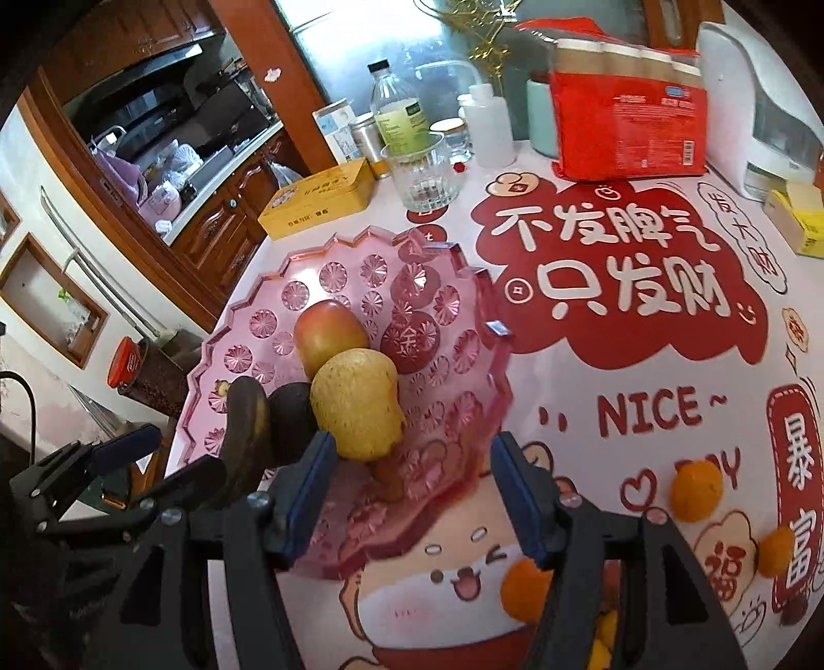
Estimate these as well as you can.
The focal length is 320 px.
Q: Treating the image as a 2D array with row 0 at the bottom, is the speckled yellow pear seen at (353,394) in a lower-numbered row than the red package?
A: yes
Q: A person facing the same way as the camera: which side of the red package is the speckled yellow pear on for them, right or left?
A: left
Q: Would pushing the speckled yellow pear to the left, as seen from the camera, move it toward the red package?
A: no
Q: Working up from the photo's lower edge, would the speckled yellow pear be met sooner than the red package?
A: yes
